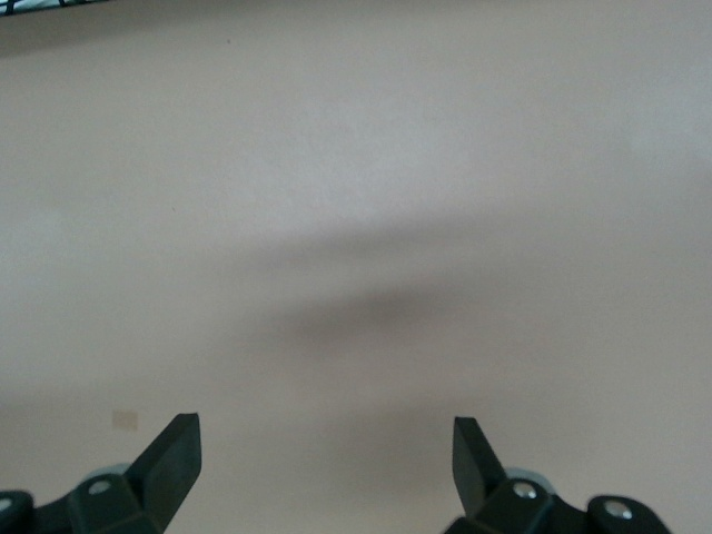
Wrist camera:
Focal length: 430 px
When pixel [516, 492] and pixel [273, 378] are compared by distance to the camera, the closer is pixel [516, 492].
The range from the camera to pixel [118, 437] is 51.6 cm.
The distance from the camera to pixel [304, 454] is 52.2 cm.
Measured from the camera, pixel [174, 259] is 48.7 cm away.
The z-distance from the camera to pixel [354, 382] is 51.0 cm.
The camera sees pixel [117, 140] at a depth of 46.7 cm.
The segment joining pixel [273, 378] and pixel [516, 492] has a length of 43.6 cm.
